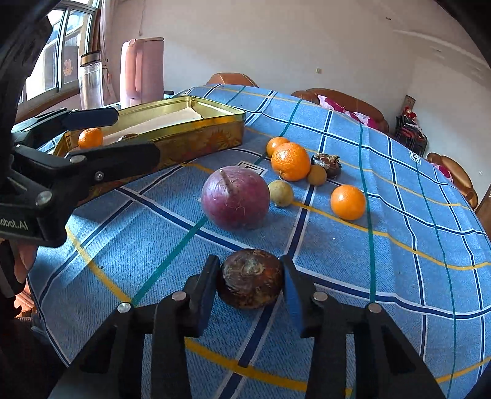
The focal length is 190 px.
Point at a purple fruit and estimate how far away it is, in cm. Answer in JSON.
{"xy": [235, 198], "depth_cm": 12.2}
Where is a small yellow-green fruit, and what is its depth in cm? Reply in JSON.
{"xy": [281, 192], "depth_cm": 17.5}
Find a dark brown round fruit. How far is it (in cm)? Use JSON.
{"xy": [252, 278], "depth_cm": 9.8}
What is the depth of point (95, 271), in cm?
10.3
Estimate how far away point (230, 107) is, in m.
0.275
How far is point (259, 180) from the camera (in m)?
0.135
